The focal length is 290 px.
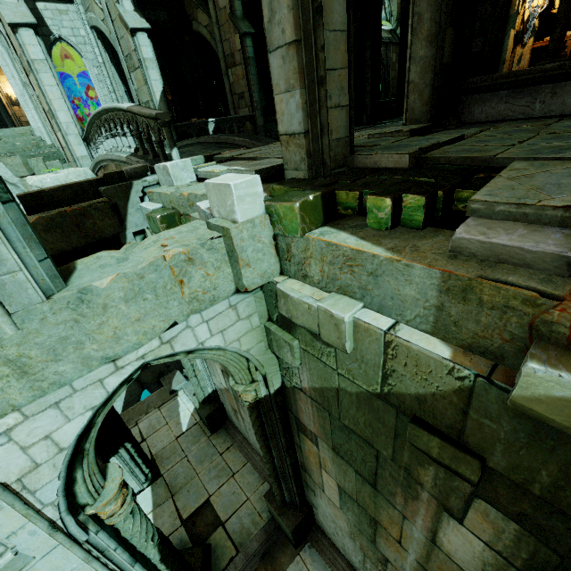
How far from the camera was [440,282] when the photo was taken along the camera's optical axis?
80.1 inches

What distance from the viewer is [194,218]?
482cm

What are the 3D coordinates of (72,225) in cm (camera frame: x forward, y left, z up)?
(548, 408, 116)

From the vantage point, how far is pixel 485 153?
312cm

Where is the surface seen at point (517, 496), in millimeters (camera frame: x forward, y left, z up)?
(2135, -1738, -1578)

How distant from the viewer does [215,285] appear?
3199 mm

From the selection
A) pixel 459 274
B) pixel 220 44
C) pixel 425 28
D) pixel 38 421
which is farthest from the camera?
pixel 220 44

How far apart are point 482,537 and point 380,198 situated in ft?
10.6

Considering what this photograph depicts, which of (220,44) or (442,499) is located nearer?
(442,499)

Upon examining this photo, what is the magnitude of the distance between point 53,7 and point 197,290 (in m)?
21.6

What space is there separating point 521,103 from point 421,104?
5.20ft

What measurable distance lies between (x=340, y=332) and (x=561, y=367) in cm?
153

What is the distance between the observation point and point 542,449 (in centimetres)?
183

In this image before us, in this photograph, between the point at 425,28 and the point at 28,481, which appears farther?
the point at 425,28

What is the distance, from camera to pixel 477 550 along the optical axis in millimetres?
2762

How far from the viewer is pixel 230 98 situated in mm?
18266

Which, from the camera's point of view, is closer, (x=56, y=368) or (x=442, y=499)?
(x=56, y=368)

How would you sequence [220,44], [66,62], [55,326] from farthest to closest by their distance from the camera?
[66,62] → [220,44] → [55,326]

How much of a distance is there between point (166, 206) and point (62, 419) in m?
4.25

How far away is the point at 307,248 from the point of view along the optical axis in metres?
2.96

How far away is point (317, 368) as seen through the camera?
3588 mm

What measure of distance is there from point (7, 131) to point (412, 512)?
22959 mm

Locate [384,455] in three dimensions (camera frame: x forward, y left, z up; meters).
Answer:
(3.30, -1.14, -1.96)
